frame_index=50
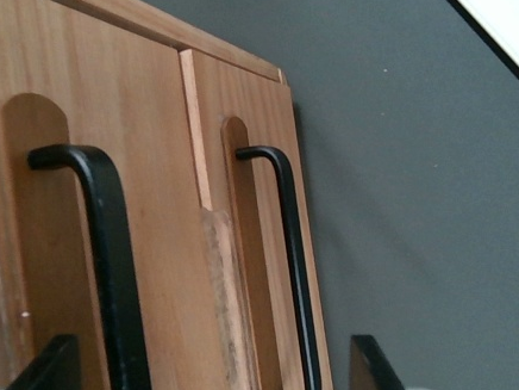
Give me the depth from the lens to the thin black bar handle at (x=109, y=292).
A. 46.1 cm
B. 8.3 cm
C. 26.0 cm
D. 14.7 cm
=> D.
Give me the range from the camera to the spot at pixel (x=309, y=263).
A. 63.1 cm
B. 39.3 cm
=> B.
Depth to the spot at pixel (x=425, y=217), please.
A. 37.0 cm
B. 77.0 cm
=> A.
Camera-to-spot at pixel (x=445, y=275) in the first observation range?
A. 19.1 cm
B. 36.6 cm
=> B.
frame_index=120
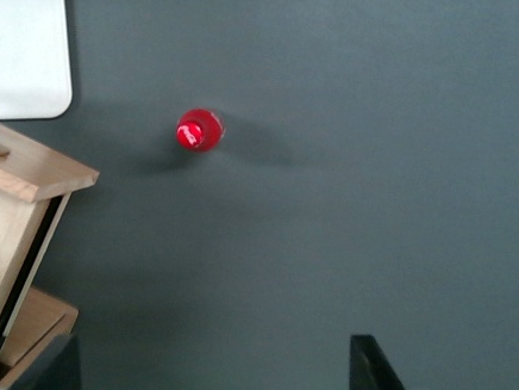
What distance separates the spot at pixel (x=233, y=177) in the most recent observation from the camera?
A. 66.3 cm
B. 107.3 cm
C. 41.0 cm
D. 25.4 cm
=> A.
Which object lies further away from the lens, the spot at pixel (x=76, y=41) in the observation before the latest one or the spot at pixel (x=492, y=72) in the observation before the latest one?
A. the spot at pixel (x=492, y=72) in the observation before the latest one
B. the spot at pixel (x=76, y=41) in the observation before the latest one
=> A.
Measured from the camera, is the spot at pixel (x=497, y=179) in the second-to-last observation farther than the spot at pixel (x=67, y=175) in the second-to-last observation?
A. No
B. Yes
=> B.
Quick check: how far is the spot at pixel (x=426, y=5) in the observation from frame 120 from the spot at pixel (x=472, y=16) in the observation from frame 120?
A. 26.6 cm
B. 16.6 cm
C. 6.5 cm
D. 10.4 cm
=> C.
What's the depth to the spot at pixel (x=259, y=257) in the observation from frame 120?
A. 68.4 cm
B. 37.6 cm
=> A.
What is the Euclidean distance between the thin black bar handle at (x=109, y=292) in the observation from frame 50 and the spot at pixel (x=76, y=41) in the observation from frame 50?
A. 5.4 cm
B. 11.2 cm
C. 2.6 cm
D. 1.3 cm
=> B.
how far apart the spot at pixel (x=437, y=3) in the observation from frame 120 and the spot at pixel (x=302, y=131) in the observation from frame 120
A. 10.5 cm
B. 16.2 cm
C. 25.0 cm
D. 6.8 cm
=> C.
